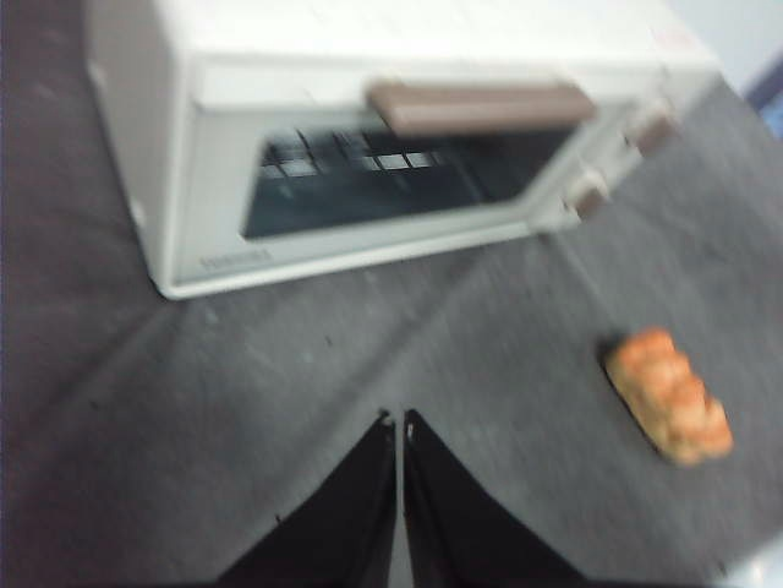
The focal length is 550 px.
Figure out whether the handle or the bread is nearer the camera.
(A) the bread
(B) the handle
B
